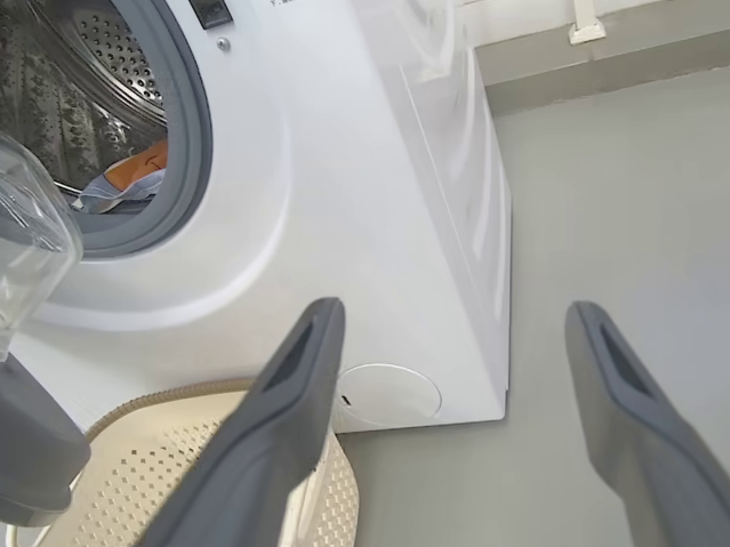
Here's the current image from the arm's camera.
Prompt: How far off is the spot at pixel <431, 101> from whoever took this picture? Roughly is fine. Reply in plain English.
Response: Around 44 cm.

Prompt: How far off is the spot at pixel <266, 225> from whoever took this picture? Roughly is fine. Reply in plain English.
Response: Around 45 cm.

Prompt: How far off is the spot at pixel <511, 157> from whoever took this picture? Roughly is fine. Reply in plain English.
Response: Around 93 cm.

Prompt: How far off is the spot at pixel <411, 150> from whoever took this picture? Roughly is fine. Reply in plain English.
Response: Around 37 cm.

Prompt: How far off is the spot at pixel <531, 282> from whoever took this picture? Roughly is fine. Reply in plain English.
Response: Around 68 cm.

Prompt: How far off is the spot at pixel <245, 191> from whoever took this picture? Roughly is fine. Reply in plain English.
Response: Around 44 cm.

